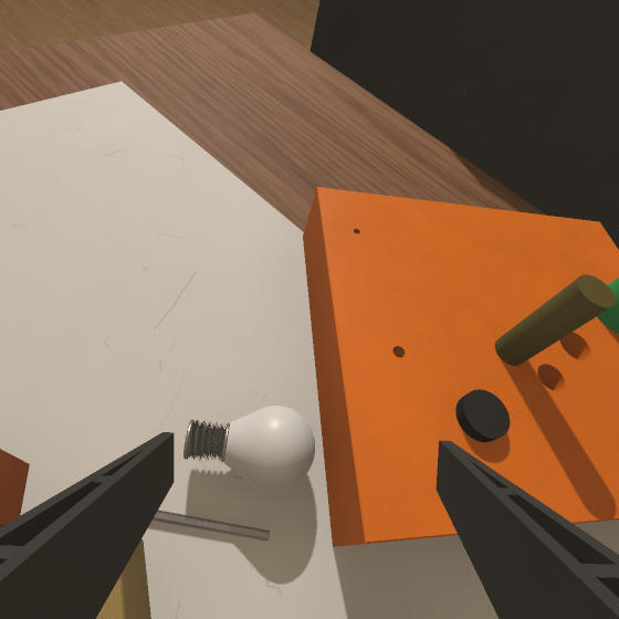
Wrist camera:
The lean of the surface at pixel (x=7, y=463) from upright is 0°.
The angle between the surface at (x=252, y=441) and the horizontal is 32°.
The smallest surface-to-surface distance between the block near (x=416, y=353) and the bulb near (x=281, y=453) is 0.9 centimeters.
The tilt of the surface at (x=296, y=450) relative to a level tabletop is 29°.
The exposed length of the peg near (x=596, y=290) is 5.4 centimeters.
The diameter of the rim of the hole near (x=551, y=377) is 1.5 centimeters.
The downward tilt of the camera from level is 55°.
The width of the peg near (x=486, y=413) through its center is 2.2 centimeters.
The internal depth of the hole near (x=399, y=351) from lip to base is 0.5 centimeters.
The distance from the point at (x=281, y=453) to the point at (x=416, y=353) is 7.8 centimeters.
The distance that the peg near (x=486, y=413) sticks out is 0.7 centimeters.
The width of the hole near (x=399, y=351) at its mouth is 0.6 centimeters.
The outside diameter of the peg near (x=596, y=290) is 1.6 centimeters.
